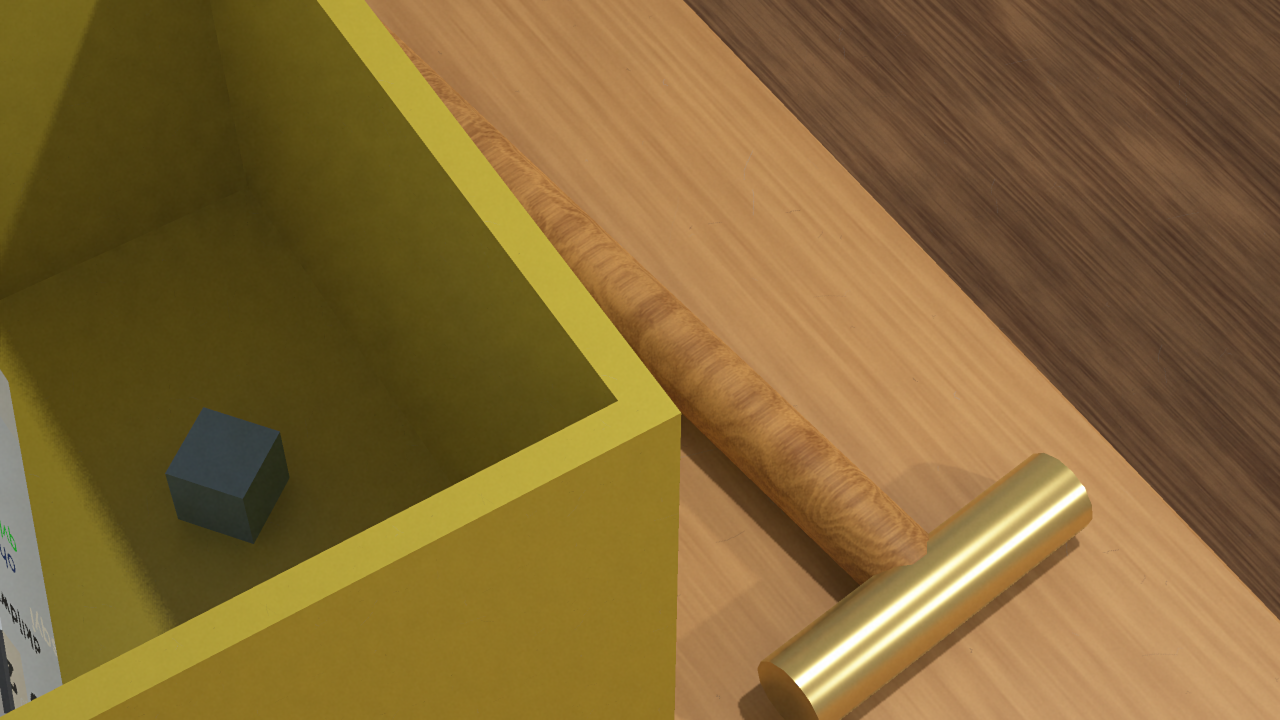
Give me the range from the camera to the spot at pixel (x=40, y=603).
=> 26.1 inches
Camera-to-spot at pixel (x=322, y=537) range?
=> 29.7 inches
What depth does the camera see the cube at (x=228, y=475) at?
=> 29.0 inches
i need the depth for the hammer at (x=804, y=470)
=> 29.2 inches
How far does the spot at pixel (x=490, y=146) lie from the point of view of this shot?
=> 32.1 inches
What's the depth to the spot at pixel (x=341, y=318)?
=> 31.4 inches
